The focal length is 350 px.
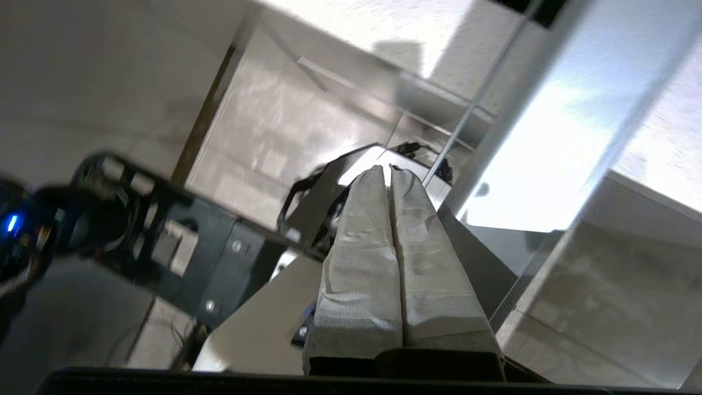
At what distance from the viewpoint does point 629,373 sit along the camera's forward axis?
116.5cm

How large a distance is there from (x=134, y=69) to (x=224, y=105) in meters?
0.419

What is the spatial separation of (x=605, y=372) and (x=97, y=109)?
5.632 ft

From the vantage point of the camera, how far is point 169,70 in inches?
39.66

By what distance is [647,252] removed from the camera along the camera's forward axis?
1.097 m

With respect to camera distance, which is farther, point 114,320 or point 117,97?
point 114,320

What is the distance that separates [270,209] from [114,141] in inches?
21.73

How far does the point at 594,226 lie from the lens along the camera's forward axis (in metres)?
1.119

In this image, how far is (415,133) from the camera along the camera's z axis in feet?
3.737

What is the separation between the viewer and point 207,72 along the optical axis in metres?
1.171

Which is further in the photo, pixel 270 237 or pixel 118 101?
pixel 118 101

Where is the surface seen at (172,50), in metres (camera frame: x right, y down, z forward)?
(-0.507, -0.417, 0.983)

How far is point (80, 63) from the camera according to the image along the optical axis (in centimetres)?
76.4

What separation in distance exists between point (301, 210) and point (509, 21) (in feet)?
2.587

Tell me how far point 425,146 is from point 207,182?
0.850 meters

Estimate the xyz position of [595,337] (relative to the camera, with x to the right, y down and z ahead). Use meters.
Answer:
(0.815, 0.467, 1.173)

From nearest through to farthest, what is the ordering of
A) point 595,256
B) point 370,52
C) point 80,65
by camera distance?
point 370,52, point 80,65, point 595,256

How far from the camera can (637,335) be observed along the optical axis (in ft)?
3.747

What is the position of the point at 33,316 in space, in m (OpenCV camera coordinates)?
(-0.854, 0.316, 0.933)

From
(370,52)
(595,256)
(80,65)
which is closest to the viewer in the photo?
(370,52)

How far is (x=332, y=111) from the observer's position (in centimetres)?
123.0

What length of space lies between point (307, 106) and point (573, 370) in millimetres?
1306
